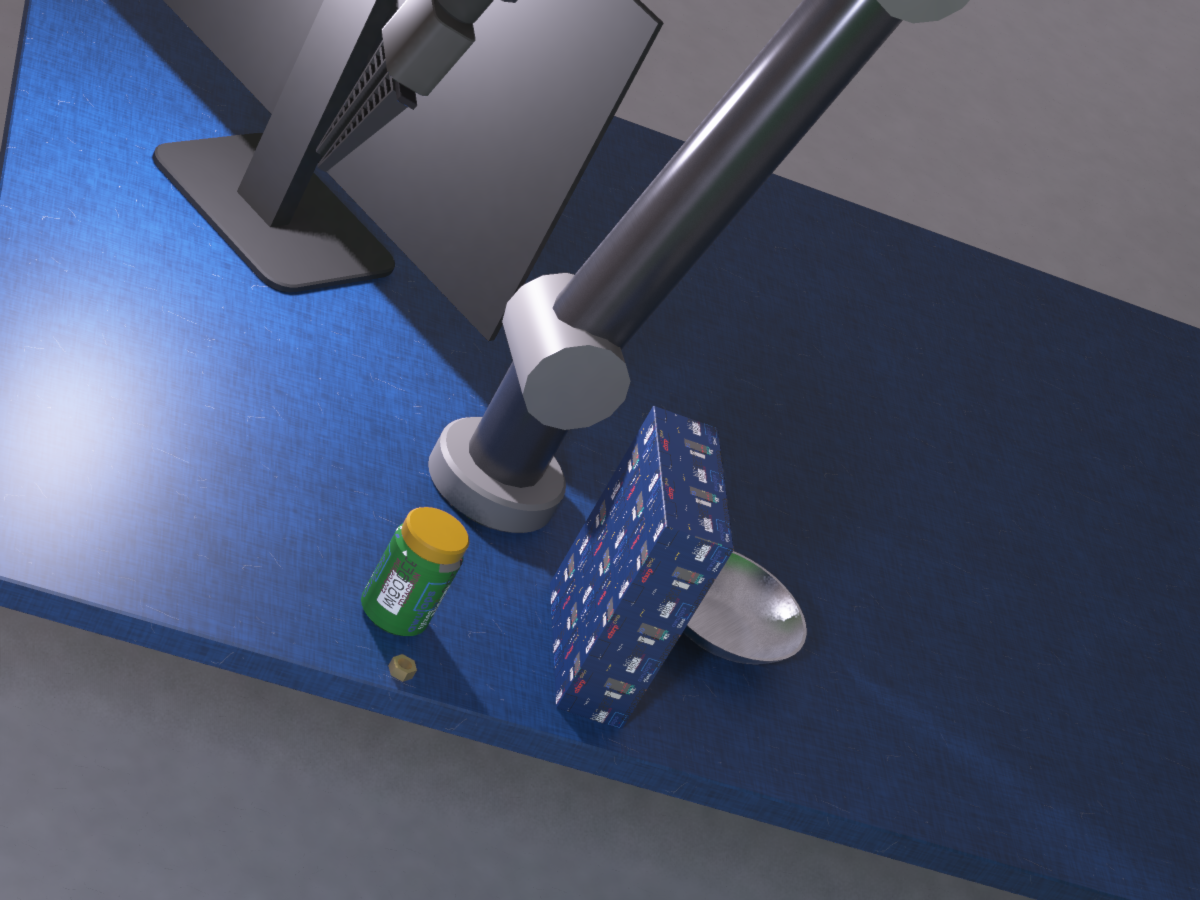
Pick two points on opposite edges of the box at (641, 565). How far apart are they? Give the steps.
Physical span ~ 26.7 cm
Edge pixels: (559, 708), (718, 434)
Span in pixels = sqrt((718 - 559)**2 + (708 - 434)**2) = 317 px
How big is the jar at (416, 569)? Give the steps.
Physical span ~ 11.1 cm
Edge pixels: (384, 630), (447, 513)
Span in pixels = sqrt((447 - 384)**2 + (630 - 513)**2) = 133 px
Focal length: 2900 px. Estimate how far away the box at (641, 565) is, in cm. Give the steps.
Depth = focal length * physical span / span in pixels = 2900 * 26.7 / 317 = 244.3 cm
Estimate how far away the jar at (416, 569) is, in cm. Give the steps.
Depth = focal length * physical span / span in pixels = 2900 * 11.1 / 133 = 242.0 cm
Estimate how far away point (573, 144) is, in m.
2.547
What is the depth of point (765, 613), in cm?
264.8
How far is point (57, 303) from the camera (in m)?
2.555
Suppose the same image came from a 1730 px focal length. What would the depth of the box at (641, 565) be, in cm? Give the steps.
Depth = focal length * physical span / span in pixels = 1730 * 26.7 / 317 = 145.7 cm
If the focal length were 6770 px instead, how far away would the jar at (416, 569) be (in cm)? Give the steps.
Depth = focal length * physical span / span in pixels = 6770 * 11.1 / 133 = 565.0 cm
